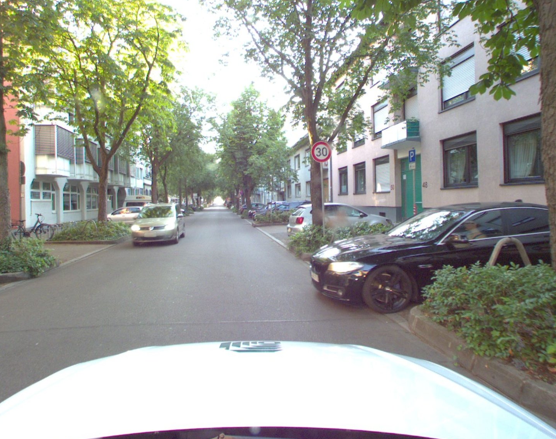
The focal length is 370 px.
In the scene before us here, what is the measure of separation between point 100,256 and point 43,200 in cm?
1459

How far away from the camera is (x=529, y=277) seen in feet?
11.9

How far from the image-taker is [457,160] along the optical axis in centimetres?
1545

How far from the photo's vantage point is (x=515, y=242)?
4.72 metres

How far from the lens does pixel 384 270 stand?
18.5 ft

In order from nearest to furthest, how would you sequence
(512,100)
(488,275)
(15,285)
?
(488,275) → (15,285) → (512,100)

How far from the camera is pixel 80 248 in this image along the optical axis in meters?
13.2

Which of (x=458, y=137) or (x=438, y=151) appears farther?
(x=438, y=151)

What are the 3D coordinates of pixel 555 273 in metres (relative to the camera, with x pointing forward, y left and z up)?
(3.62, -2.46, -0.47)

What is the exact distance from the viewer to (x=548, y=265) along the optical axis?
3.76 m

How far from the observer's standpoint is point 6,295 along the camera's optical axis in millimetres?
6454

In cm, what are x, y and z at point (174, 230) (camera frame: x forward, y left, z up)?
(1442, 414, -40)

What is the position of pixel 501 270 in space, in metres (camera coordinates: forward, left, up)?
(4.19, -2.31, -0.51)

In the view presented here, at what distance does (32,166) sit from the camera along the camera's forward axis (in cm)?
2062

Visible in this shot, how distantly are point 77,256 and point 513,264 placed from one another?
11432mm

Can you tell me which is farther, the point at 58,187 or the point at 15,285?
the point at 58,187

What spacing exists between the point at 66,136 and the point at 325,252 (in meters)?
22.5

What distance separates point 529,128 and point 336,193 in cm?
1774

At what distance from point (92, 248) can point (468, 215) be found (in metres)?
12.5

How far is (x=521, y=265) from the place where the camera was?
4083 millimetres

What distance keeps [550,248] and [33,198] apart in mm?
25483

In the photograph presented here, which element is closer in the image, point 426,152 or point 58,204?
point 426,152

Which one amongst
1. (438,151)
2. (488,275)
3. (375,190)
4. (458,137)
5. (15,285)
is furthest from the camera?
(375,190)
